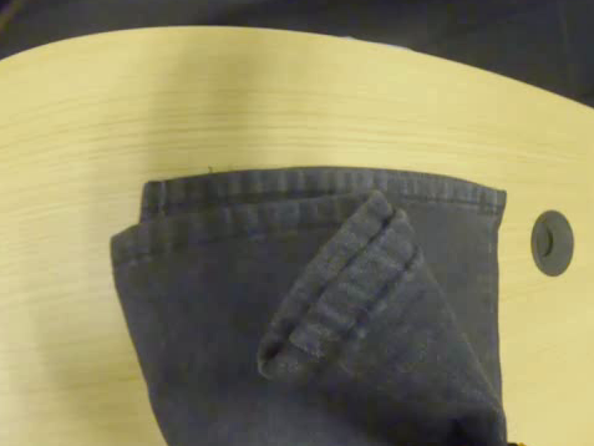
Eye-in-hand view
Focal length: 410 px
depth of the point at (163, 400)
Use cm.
19.3 cm
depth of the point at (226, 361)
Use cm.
19.7 cm
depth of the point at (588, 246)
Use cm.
29.4 cm
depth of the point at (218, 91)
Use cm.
22.4 cm
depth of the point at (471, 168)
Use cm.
26.2 cm
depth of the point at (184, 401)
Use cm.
19.2 cm
